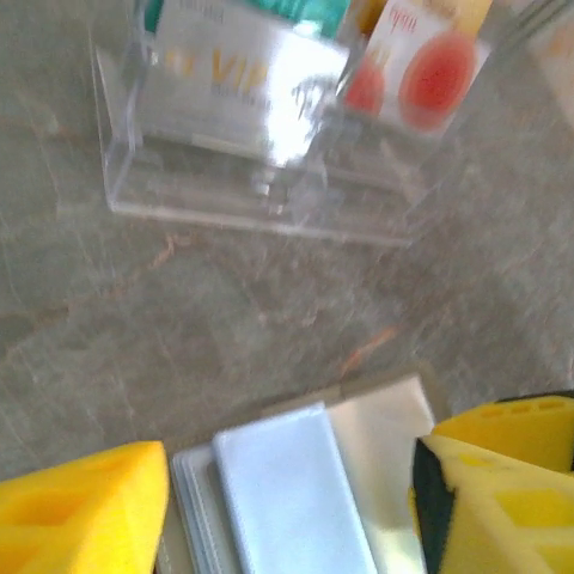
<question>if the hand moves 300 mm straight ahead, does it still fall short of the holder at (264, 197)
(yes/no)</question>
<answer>no</answer>
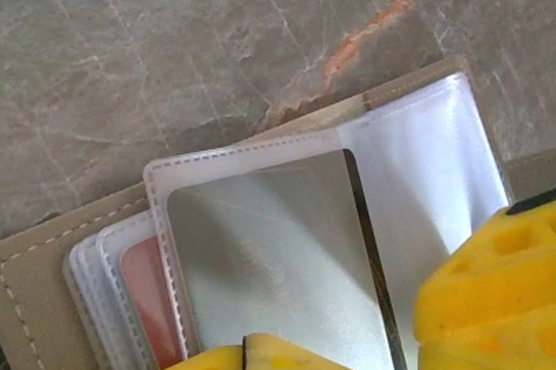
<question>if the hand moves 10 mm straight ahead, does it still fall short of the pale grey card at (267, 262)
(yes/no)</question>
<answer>yes</answer>
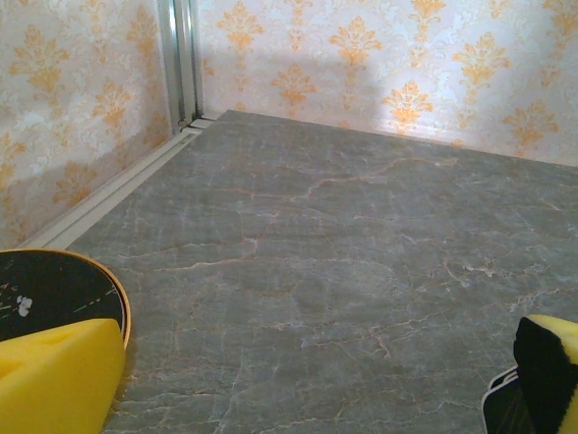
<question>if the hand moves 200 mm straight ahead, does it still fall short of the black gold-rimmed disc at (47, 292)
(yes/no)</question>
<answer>no</answer>
